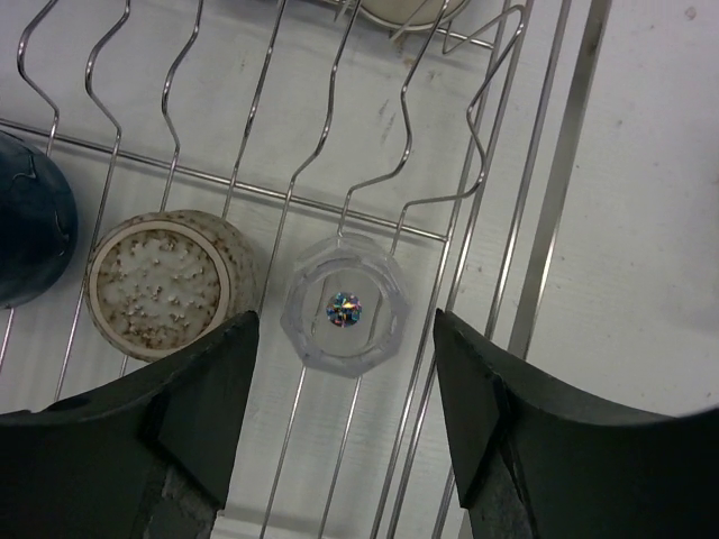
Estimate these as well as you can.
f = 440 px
If a tag for the gripper must sit beside it facing away from the speckled cup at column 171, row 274, should it go on the gripper's right or left side?

right

Moving sideways, through which edge could the speckled cup leave the frame only after the longer trip: right or left?

right

